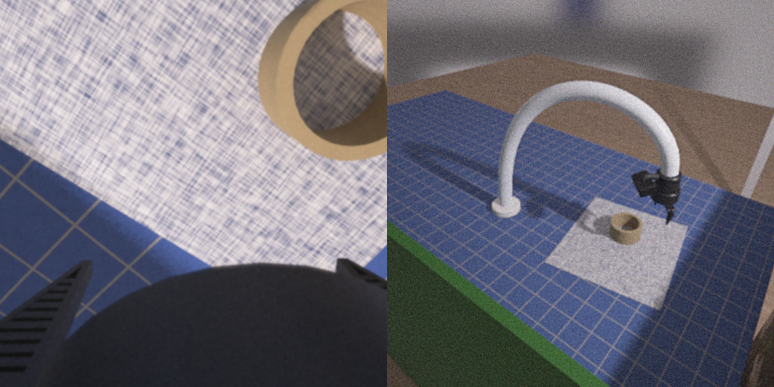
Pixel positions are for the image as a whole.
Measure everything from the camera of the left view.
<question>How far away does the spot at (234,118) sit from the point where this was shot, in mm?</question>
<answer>239 millimeters</answer>
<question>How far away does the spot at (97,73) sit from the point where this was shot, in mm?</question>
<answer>224 millimeters</answer>
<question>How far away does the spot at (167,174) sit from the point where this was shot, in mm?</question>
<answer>252 millimeters</answer>
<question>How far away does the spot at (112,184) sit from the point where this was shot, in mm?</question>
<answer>253 millimeters</answer>
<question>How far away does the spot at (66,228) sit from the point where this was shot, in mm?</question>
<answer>266 millimeters</answer>
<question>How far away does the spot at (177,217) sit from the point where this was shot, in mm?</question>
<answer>265 millimeters</answer>
